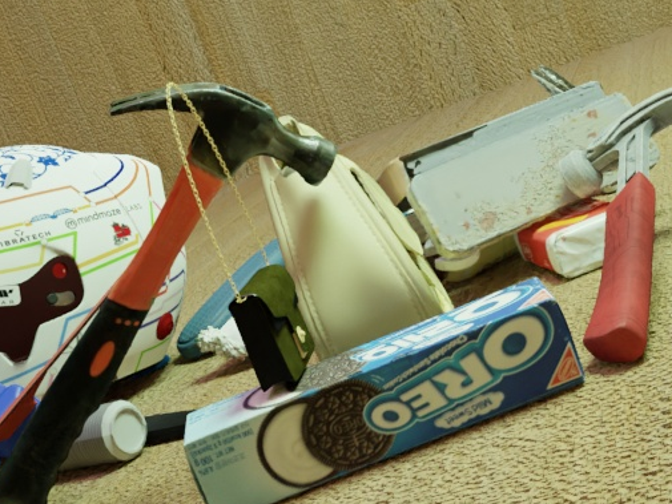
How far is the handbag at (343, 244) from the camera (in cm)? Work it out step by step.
Edge pixels: (264, 157), (334, 355)
True size ≈ 14.9 cm
Size in the image = √((334 − 264)² + (355 − 157)²) = 210 px
Focal length ≈ 1220 px
Distance = focal length × true size / size in the image = 1220 × 14.9 / 210 = 86.6 cm
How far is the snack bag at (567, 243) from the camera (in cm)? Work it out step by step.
Edge pixels: (516, 238), (605, 238)
True size ≈ 7.1 cm
Size in the image = 605 − 516 = 89 px
Distance = focal length × true size / size in the image = 1220 × 7.1 / 89 = 97.3 cm
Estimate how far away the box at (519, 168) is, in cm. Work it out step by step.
Edge pixels: (390, 199), (629, 100)
True size ≈ 21.6 cm
Size in the image = √((629 − 390)² + (199 − 100)²) = 259 px
Distance = focal length × true size / size in the image = 1220 × 21.6 / 259 = 101.7 cm
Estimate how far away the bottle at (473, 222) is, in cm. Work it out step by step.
Edge pixels: (416, 200), (572, 200)
True size ≈ 13.6 cm
Size in the image = 572 − 416 = 156 px
Distance = focal length × true size / size in the image = 1220 × 13.6 / 156 = 106.4 cm
